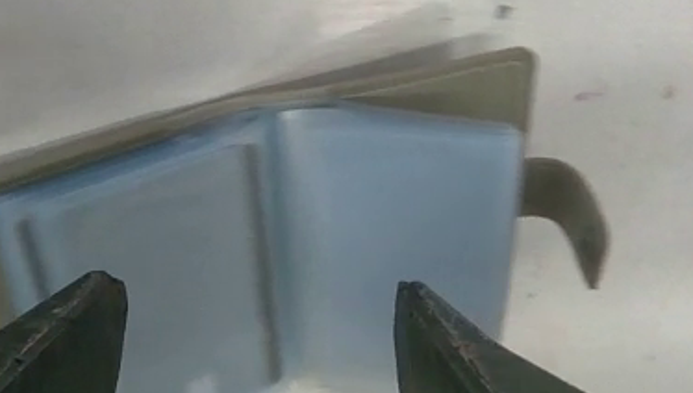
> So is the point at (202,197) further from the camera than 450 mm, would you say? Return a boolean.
False
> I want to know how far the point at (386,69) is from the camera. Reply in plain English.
The z-distance from the camera to the point at (386,69) is 225 mm.
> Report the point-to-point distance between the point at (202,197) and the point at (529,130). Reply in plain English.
Taking depth into account, the point at (202,197) and the point at (529,130) are 119 mm apart.
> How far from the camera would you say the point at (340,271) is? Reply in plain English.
The camera sees the point at (340,271) at a depth of 230 mm.
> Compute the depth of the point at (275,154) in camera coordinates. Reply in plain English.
The point at (275,154) appears at a camera distance of 210 mm.
